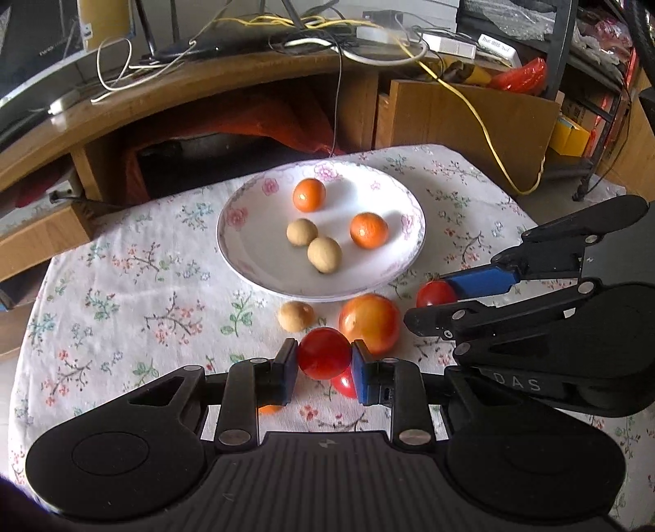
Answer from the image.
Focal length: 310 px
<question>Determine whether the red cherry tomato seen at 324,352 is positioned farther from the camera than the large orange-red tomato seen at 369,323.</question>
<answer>No.</answer>
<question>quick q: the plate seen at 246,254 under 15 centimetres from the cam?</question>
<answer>No.</answer>
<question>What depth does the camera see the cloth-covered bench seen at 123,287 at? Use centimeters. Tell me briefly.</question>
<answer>Around 24.5 centimetres.</answer>
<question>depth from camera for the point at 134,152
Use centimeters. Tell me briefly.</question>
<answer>It's 32.9 centimetres away.</answer>
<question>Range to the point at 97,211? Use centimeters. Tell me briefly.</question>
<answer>Somewhere near 31.1 centimetres.</answer>
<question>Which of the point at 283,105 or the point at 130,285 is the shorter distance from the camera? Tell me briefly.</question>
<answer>It's the point at 130,285.</answer>
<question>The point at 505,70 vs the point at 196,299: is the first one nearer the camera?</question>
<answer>No.</answer>
